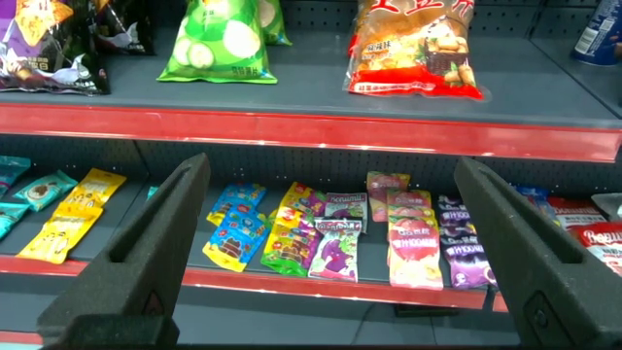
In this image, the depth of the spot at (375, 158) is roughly 82.1 centimeters.
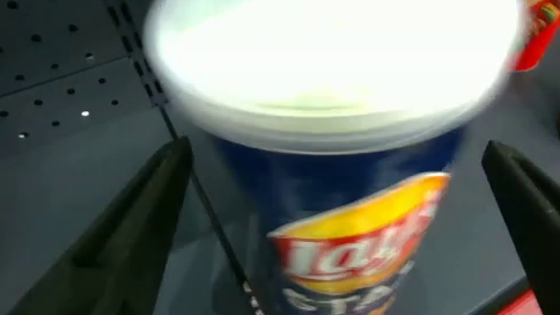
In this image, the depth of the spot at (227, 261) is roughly 26.6 centimeters.
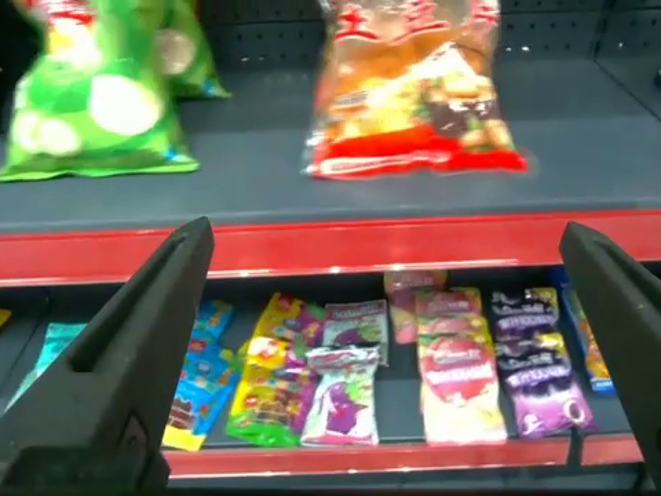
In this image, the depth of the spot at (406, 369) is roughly 69.5 centimeters.
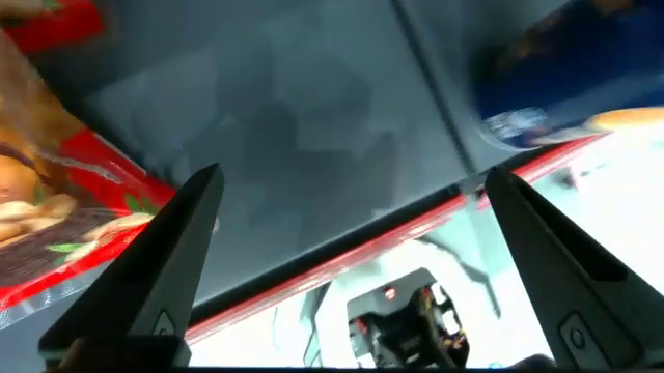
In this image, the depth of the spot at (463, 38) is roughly 21.6 centimeters.
